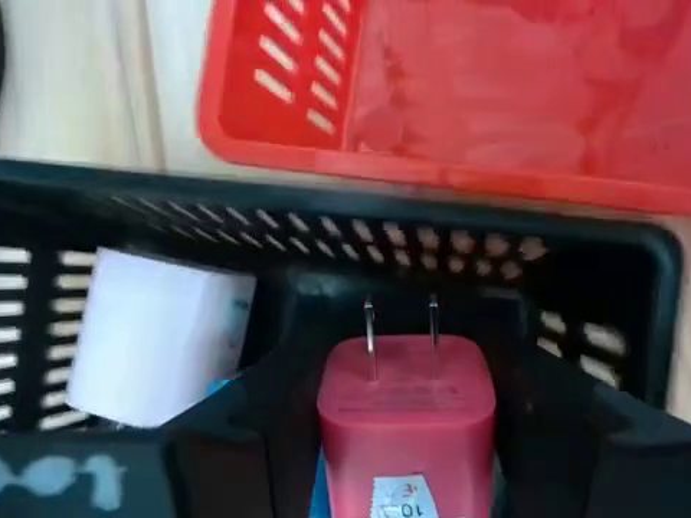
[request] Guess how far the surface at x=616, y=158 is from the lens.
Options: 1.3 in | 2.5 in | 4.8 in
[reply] 4.8 in
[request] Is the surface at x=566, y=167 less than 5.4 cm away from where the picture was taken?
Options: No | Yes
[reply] No
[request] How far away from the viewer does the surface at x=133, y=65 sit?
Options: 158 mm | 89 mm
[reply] 158 mm
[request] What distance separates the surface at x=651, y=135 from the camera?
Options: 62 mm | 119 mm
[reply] 119 mm
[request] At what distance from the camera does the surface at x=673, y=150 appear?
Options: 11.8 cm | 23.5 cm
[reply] 11.8 cm
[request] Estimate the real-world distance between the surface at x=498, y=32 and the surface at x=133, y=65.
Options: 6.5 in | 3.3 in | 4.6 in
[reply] 4.6 in
